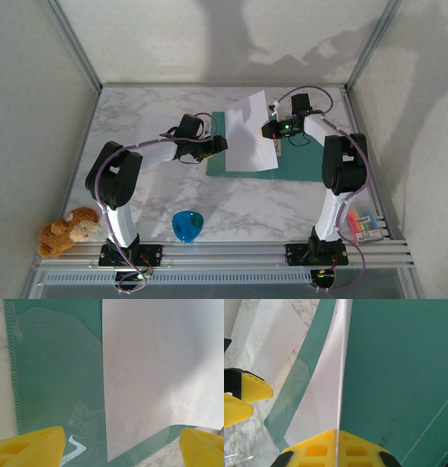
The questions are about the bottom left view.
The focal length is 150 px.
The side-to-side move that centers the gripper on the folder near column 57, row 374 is 49 mm left.
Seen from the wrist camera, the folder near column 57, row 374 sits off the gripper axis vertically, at 28 mm up.
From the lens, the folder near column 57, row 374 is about 110 mm away.
